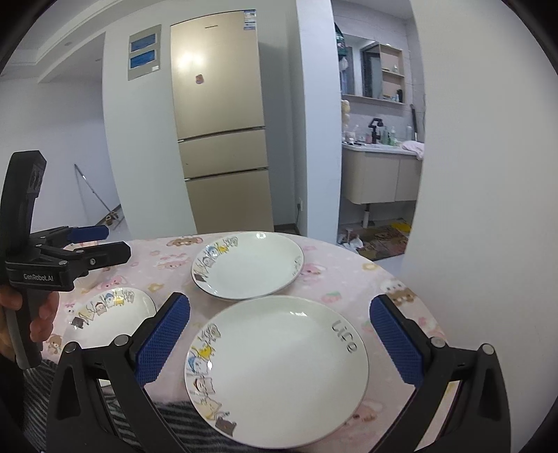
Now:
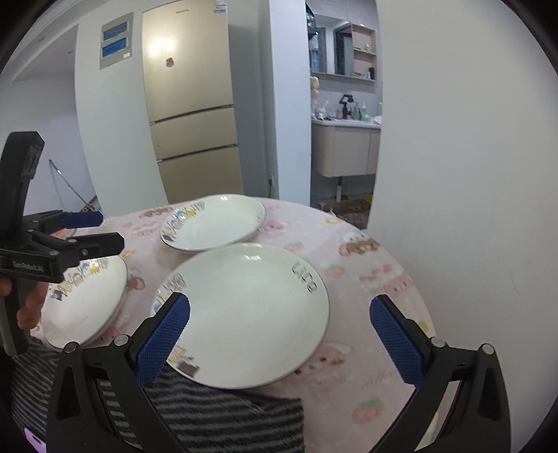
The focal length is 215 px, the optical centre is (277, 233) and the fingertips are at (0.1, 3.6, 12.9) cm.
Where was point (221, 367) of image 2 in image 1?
[258, 425]
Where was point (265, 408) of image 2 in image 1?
out of view
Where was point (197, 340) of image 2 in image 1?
[233, 395]
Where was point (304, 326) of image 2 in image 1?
[344, 388]
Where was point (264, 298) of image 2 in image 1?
[303, 356]
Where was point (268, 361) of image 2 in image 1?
[304, 419]
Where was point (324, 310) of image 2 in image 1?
[363, 372]
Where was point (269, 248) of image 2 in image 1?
[308, 302]
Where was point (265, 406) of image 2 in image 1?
out of view
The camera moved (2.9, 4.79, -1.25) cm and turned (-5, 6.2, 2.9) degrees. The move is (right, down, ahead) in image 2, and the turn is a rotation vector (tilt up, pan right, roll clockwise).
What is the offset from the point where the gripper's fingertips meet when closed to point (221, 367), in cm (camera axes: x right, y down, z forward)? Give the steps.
Match in image 1: (258, 425)
Lens distortion: too large to triangulate
Depth by eye ≈ 17.9 cm
Right of the camera ≈ -5.6 cm
Down from the camera ≈ 13.4 cm
From the fingertips = (right, down, depth) − fingertips = (-5.6, 13.4, 17.9) − (0.1, 3.6, 12.9) = (-5.7, 9.8, 5.0) cm
Between the fingers? no
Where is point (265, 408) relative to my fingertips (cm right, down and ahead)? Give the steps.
Match in image 1: out of view, so can't triangulate
Depth by eye ≈ 12.4 cm
Right of the camera ≈ -0.9 cm
Down from the camera ≈ 13.5 cm
From the fingertips = (right, down, depth) − fingertips = (-0.9, 13.5, 12.4) − (0.1, 3.6, 12.9) = (-1.0, 9.9, -0.5) cm
Between the fingers? no
